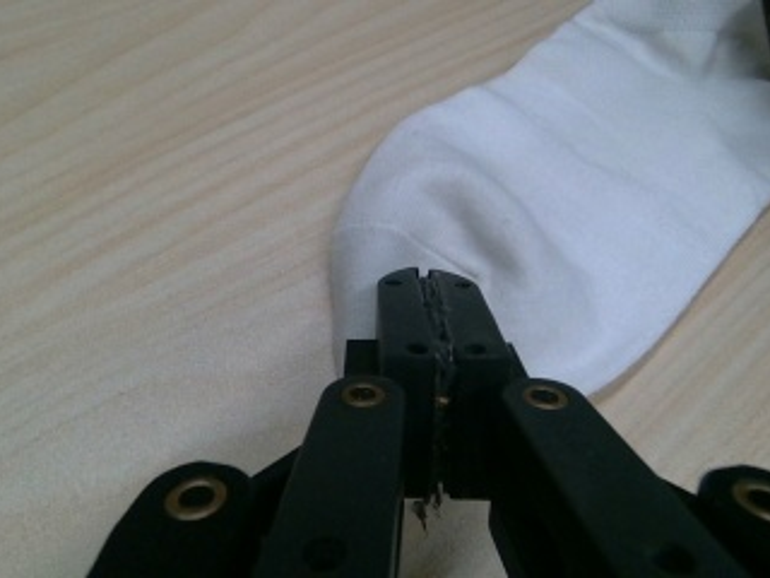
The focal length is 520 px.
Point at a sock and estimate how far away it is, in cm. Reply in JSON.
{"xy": [573, 186], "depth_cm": 13.0}
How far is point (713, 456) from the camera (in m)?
0.110
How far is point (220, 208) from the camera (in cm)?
12.7
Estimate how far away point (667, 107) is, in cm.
15.8
